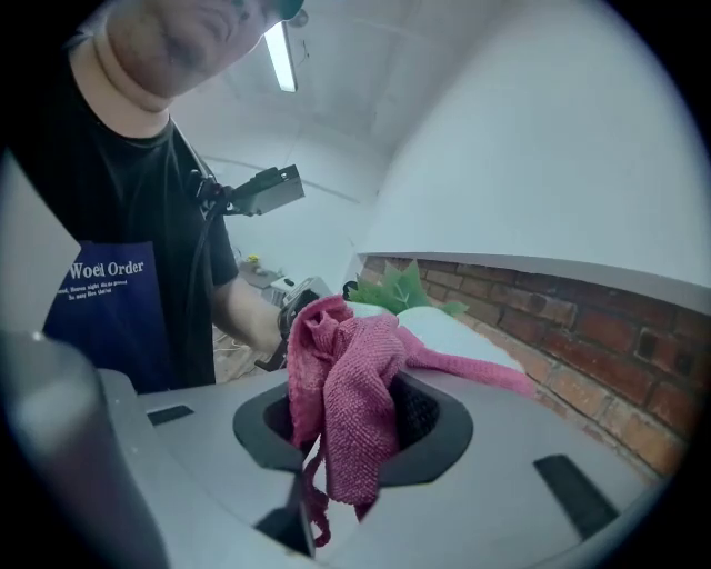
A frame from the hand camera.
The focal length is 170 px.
| cloth (x, y) | <344, 389> |
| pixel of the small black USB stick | Can't see any small black USB stick. |
| the surface at <470, 311> camera depth | 0.458 m. |
| measured distance the surface at <223, 323> to the surface at <328, 181> | 2.505 m. |
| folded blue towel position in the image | Can't see any folded blue towel. |
